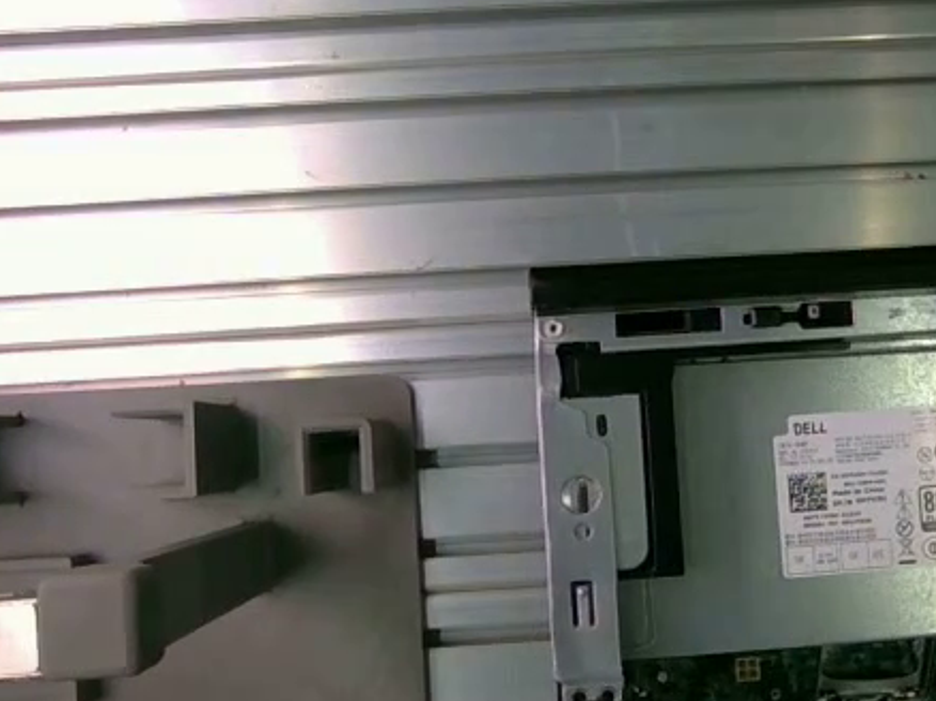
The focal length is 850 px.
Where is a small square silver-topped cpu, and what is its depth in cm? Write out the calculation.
Position in the image: (3, 627)
Edges: (2, 599), (2, 680)
Span in the image = 680 - 599 = 81 px
True span ≈ 3.4 cm
Distance from the camera = focal length * true span / span in the image = 850 * 3.4 / 81 = 35.7 cm
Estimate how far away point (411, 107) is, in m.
0.384
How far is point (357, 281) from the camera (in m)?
0.381
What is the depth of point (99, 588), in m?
0.230
